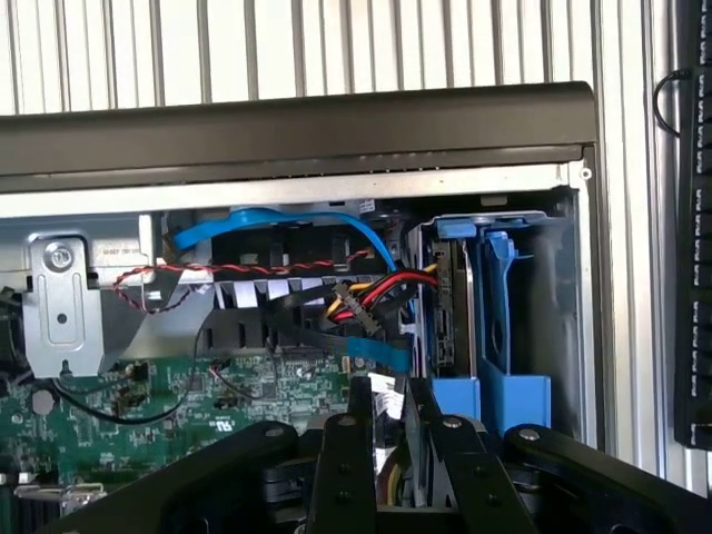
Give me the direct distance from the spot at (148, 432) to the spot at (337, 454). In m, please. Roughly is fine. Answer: 0.32 m.
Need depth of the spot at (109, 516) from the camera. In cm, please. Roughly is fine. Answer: 7 cm.
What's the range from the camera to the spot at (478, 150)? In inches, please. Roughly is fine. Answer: 7 in.
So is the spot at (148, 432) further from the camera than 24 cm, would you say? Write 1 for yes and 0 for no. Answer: 1
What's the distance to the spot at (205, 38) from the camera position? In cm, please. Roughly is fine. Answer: 37 cm.
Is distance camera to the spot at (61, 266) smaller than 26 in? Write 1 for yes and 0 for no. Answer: 1
